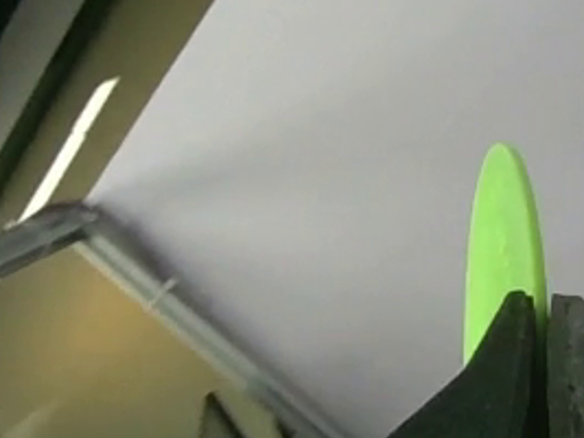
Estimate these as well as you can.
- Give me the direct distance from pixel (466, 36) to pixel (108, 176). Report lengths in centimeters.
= 42.0
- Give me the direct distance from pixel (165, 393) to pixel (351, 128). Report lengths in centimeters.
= 234.7
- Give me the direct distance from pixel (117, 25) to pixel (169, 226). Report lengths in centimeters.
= 188.9
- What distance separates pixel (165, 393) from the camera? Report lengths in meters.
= 3.122
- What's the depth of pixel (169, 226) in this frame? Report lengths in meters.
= 1.032
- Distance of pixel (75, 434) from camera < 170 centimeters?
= No
